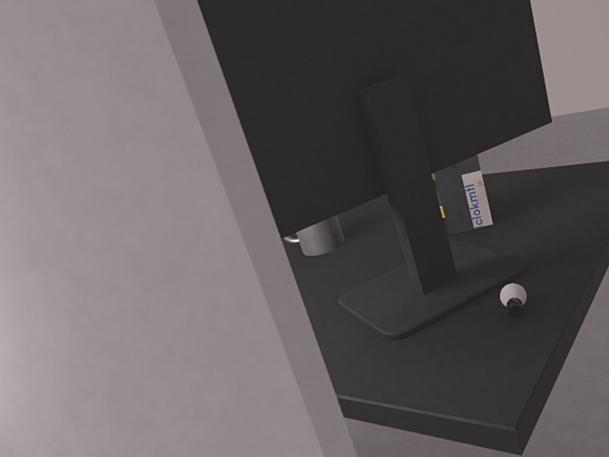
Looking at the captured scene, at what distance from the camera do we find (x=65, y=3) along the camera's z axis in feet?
0.79

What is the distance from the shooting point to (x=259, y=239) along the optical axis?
9.50 inches

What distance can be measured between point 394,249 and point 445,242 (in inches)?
8.34

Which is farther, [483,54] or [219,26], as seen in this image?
[483,54]

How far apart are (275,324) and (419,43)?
1.759ft

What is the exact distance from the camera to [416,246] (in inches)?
27.54

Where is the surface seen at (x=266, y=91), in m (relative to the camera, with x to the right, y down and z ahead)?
(-0.041, -0.152, 0.627)

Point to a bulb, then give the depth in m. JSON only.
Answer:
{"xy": [514, 299], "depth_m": 0.612}

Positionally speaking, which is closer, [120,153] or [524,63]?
[120,153]

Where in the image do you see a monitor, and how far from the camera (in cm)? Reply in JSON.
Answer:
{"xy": [382, 125], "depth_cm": 65.5}

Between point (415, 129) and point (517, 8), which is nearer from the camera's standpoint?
point (415, 129)

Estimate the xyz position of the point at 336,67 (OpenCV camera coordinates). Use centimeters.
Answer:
(3.7, -18.6, 65.1)

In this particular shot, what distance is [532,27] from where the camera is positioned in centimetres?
74.0

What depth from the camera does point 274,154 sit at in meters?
0.64

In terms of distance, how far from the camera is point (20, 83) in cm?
29.0

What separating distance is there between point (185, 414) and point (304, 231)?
2.241 feet

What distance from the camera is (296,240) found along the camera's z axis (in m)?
1.06

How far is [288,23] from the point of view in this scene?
2.044 ft

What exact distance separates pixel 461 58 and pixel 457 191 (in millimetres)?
235
